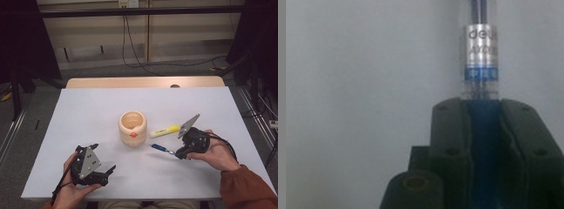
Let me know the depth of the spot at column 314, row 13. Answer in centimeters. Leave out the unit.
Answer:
16.2
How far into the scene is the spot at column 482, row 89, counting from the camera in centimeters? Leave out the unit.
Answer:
8.9
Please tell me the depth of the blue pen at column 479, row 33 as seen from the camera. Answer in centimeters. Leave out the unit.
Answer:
9.0
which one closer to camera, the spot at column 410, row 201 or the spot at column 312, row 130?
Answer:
spot at column 410, row 201
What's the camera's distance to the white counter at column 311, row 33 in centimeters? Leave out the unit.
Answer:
16.1
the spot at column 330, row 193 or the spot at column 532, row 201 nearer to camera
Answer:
spot at column 532, row 201
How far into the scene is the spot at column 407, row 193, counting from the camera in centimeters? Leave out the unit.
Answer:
6.5
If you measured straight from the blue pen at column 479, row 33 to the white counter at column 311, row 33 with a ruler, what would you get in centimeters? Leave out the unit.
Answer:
9.7
